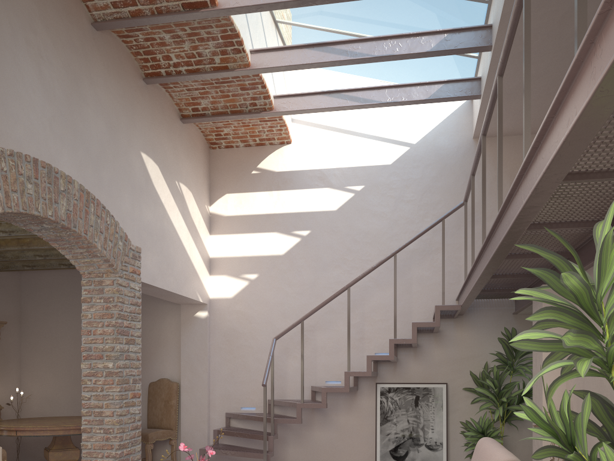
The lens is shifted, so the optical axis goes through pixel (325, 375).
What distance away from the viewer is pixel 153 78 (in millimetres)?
5615

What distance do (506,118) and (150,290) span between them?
4.58 meters

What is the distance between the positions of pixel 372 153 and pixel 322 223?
1.10 metres

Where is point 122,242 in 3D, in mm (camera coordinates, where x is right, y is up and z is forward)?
(-1955, 1282, 5240)

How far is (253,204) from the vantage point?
7.35 m

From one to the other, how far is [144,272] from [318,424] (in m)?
2.92

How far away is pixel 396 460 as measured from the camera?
22.5 feet

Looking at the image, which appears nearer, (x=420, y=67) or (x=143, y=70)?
(x=143, y=70)

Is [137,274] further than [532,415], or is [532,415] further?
[137,274]

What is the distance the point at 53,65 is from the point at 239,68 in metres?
1.89

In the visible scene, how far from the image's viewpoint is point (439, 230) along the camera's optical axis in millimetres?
6940

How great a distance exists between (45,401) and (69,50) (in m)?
4.99

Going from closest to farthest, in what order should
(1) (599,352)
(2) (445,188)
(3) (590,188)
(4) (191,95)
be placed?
1. (1) (599,352)
2. (3) (590,188)
3. (4) (191,95)
4. (2) (445,188)

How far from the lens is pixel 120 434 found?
5200 mm

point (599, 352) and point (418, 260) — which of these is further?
point (418, 260)

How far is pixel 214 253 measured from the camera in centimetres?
745

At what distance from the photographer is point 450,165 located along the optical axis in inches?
272

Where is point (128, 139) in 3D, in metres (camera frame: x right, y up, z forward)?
(-1.94, 2.33, 5.36)

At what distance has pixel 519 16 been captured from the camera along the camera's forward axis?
2.89 meters

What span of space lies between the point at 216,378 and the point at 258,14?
428 centimetres

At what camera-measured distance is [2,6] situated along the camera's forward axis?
374 cm

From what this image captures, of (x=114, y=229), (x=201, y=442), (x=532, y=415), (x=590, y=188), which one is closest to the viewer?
(x=532, y=415)

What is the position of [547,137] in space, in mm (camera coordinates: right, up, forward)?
(870, 933, 2132)
